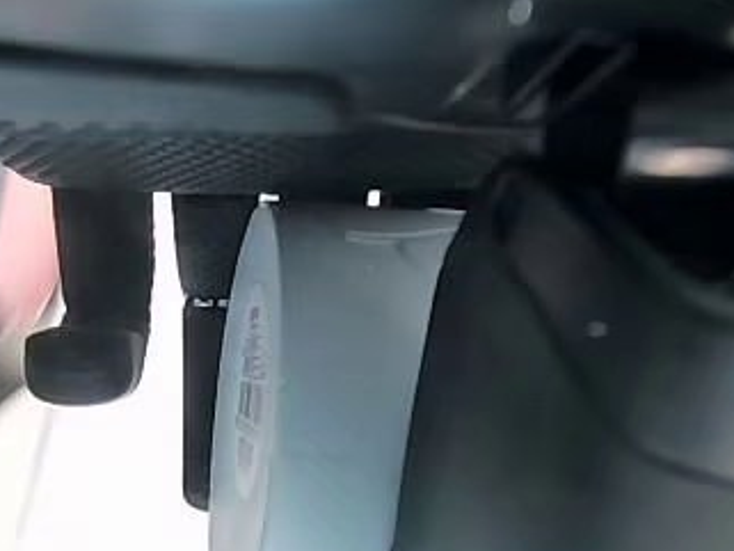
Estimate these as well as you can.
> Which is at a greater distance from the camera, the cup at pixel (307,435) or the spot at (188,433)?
spot at (188,433)
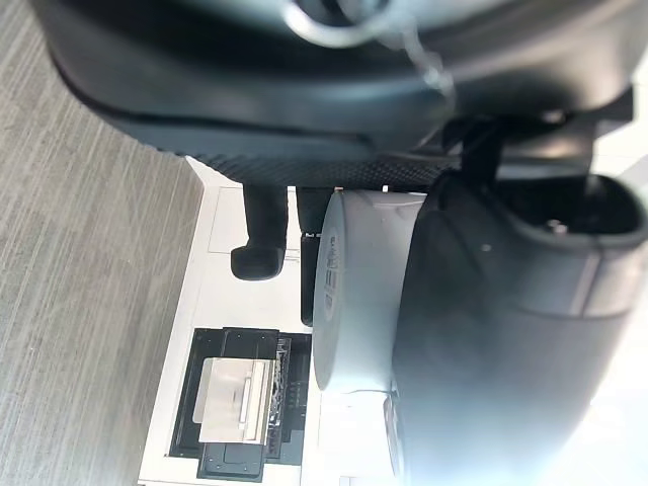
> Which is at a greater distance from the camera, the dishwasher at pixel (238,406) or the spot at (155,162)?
spot at (155,162)
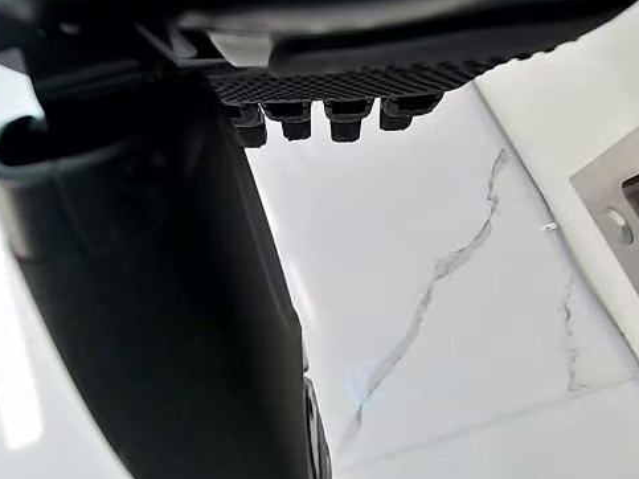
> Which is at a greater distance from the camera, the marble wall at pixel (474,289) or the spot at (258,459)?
marble wall at pixel (474,289)
